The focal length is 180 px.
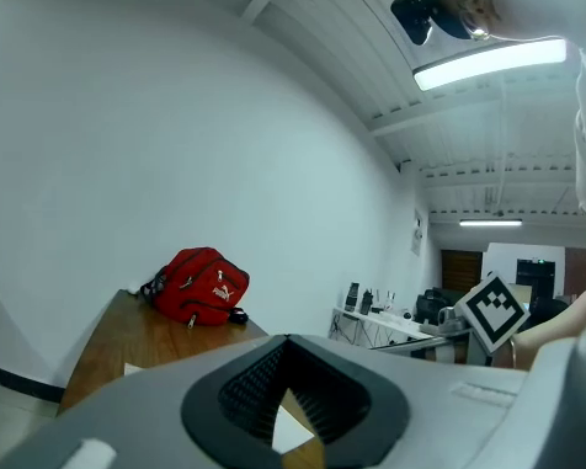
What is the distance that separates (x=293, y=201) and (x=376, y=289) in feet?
5.146

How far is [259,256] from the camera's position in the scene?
3.549 feet

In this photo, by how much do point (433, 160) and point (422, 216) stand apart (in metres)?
0.864

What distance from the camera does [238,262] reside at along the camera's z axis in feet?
3.273

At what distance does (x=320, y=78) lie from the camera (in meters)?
1.471

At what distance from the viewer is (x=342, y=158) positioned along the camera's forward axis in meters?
1.614

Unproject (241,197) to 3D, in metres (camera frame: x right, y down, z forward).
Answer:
(-0.284, -0.210, 1.011)

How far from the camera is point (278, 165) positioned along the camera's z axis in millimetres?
1169

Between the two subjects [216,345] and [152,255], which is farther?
[152,255]

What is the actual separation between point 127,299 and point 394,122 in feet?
8.675

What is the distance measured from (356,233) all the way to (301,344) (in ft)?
5.811

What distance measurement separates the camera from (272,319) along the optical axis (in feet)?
3.755

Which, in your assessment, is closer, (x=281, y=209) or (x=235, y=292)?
(x=235, y=292)

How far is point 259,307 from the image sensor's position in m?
1.082

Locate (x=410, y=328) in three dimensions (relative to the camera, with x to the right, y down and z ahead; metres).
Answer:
(0.884, 0.678, 1.163)

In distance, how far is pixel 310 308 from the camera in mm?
1370

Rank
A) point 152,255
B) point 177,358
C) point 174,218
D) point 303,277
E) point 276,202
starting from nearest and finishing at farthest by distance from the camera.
point 177,358 < point 152,255 < point 174,218 < point 276,202 < point 303,277

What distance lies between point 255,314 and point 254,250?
40.1cm

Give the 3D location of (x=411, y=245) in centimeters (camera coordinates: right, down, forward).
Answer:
(158.4, 12.8, 226.7)

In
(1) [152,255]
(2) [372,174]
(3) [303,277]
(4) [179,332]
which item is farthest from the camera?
(2) [372,174]

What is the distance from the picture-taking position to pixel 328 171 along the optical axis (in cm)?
147.7

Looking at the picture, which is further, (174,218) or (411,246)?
(411,246)

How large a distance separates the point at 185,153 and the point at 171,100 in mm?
312
